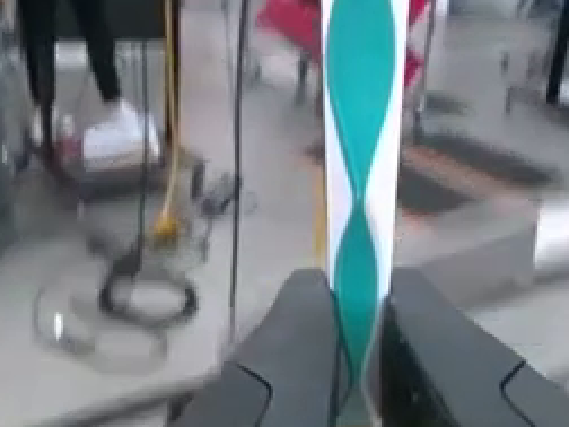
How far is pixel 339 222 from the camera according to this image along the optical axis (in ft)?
0.288

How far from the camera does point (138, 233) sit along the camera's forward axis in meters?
2.464

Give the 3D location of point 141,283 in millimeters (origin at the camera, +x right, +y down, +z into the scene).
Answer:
(-420, 204, 2172)

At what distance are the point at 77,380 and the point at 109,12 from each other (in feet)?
4.594

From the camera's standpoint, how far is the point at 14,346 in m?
1.847

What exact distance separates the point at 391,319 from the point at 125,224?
98.52 inches

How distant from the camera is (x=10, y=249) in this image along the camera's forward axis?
232.8cm

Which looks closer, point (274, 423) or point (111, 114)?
point (274, 423)

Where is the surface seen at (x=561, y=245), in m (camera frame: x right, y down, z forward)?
(0.072, 0.008, 0.190)

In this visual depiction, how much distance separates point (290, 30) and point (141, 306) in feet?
7.056

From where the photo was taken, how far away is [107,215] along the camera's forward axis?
2.578m

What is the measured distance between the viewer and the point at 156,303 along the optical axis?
207.0 cm

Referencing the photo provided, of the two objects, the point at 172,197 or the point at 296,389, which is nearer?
the point at 296,389

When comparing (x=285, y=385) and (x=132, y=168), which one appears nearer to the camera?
(x=285, y=385)

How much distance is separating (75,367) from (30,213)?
93.7 cm

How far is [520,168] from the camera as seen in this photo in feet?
10.555

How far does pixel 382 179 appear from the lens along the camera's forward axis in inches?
3.36

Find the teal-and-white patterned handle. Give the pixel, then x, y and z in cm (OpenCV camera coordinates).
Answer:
(362, 37), at (0.9, -1.9, 8.0)
